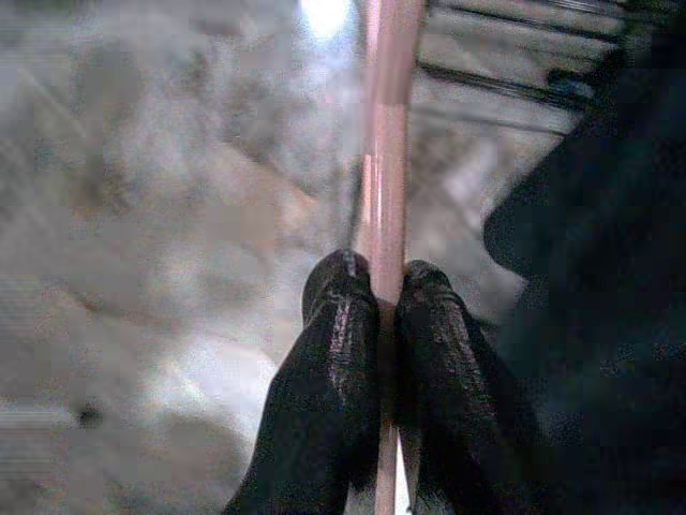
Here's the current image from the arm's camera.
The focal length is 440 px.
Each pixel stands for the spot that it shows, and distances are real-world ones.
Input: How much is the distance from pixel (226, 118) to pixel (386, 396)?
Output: Roughly 107.5 cm.
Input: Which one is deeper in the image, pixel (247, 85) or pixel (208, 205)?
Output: Pixel (247, 85).
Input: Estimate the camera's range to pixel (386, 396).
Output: Roughly 7.7 cm.
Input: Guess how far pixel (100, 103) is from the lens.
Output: Roughly 104.4 cm.
